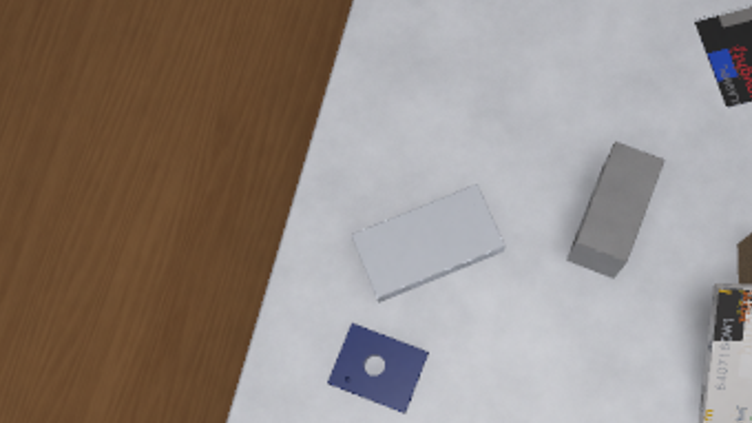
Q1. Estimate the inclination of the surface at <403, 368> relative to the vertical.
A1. approximately 90°

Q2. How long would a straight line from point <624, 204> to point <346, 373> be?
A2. approximately 10.0 inches

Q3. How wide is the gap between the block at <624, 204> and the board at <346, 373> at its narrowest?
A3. approximately 5.4 inches

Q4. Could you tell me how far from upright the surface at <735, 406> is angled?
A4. approximately 61°

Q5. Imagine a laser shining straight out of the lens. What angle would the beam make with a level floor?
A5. approximately 73°

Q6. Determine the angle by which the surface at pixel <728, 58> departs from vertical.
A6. approximately 90°

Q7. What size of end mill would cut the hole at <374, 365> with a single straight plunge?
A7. approximately 0.7 inches

